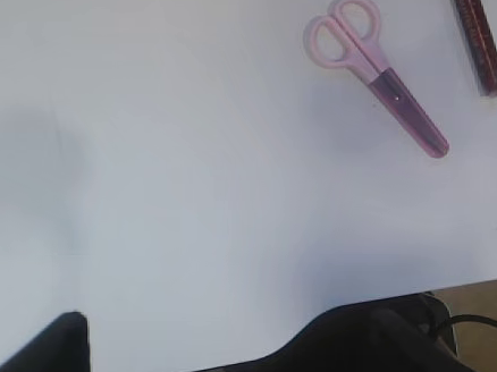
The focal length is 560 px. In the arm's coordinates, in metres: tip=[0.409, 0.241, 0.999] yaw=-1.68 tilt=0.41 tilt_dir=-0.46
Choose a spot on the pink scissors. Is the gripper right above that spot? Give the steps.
Pink scissors: at (376, 74)
Spot straight below the gripper: (168, 259)
Error right in the image ≈ 0.137 m
Error up in the image ≈ 0.123 m
Image right, in the arm's axes = (cos(yaw), sin(yaw)) = (cos(-1.68), sin(-1.68)) = (-0.109, -0.994)
Image up, in the arm's axes = (-sin(yaw), cos(yaw)) = (0.994, -0.109)
Move = error right × image right + error up × image up = 0.137 × (-0.109, -0.994) + 0.123 × (0.994, -0.109) = (0.107, -0.150) m
Goal = tip + move = (0.409, 0.241) + (0.107, -0.150) = (0.516, 0.091) m
Length of the move = √(0.107² + (-0.150)²) = 0.184 m
Lined up (within 0.02 m)? 0.184 ≥ 0.02, so no
